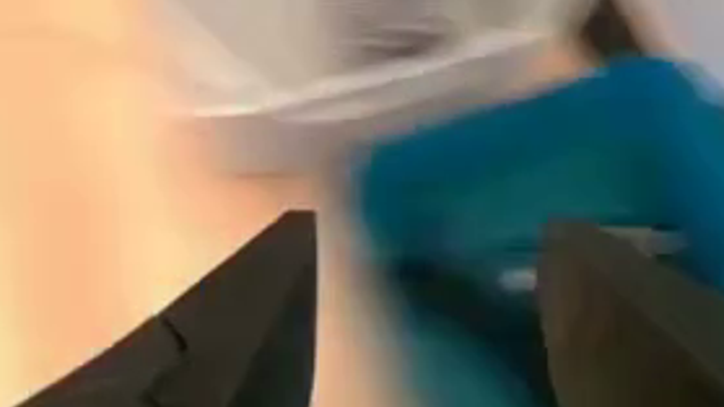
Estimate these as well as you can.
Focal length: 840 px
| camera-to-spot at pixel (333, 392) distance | 289mm |
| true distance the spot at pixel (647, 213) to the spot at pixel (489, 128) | 74mm |
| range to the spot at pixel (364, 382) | 290mm |
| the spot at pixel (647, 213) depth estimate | 304mm |
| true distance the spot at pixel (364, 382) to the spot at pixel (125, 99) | 133mm |
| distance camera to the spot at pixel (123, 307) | 291mm |
